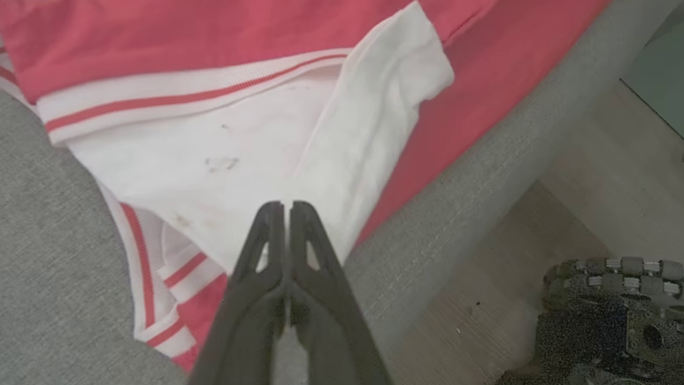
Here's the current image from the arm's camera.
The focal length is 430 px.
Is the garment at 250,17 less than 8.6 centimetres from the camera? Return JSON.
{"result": false}
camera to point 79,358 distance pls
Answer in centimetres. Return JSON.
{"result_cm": 15.2}
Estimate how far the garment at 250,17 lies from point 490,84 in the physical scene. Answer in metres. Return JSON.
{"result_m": 0.140}
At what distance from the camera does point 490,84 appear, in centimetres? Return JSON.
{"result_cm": 25.1}
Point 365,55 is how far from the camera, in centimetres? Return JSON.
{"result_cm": 14.9}
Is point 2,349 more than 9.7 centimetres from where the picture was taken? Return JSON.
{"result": true}
